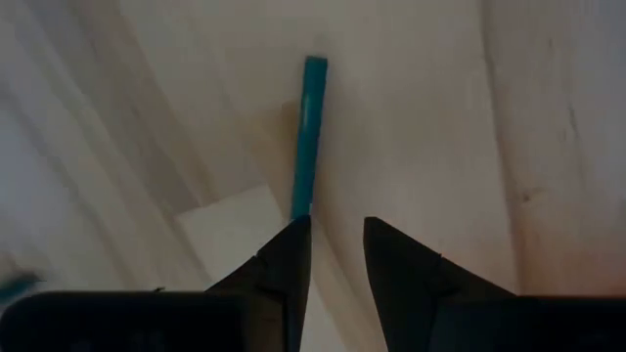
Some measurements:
<question>how far do my fingers have to go to hit the slim teal-dark pen at x=310, y=137, each way
Reply in plain English.</question>
<answer>The fingertips need to go 0.5 inches left, 1.2 inches up and 0.8 inches forward.</answer>
